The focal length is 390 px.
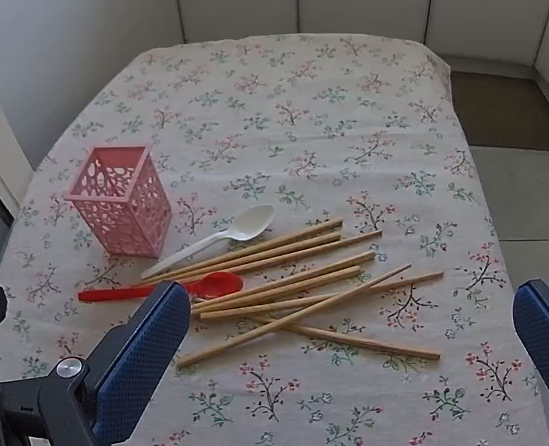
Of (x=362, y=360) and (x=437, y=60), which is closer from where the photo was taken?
(x=362, y=360)

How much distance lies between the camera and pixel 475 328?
0.320 m

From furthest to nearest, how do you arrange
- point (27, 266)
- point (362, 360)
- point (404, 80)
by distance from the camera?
point (404, 80), point (27, 266), point (362, 360)

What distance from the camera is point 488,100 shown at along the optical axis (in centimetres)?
103.6

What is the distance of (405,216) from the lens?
0.409 metres

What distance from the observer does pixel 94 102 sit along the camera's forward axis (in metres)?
0.597

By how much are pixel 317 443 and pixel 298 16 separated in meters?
1.130

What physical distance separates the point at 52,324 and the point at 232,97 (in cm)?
42.3

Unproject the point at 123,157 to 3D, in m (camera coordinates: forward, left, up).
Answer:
(0.387, 0.164, 0.064)

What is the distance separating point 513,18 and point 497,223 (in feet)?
2.285

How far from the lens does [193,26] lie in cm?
115.5

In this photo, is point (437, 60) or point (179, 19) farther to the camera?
point (179, 19)

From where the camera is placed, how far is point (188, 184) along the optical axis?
0.475m

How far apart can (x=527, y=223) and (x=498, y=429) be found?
64.4 centimetres

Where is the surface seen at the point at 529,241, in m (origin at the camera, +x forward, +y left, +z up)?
(0.712, -0.548, -0.057)

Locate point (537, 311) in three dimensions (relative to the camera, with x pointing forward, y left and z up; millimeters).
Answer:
(84, -68, -26)

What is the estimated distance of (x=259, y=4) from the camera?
1.055m

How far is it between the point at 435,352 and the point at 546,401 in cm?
43.0

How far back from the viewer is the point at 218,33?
1161 millimetres

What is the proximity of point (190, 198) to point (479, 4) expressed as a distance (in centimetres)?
103.5

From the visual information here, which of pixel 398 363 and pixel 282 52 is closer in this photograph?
pixel 398 363

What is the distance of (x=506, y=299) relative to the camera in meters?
0.329

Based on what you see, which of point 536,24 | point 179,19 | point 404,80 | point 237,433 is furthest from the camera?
point 179,19
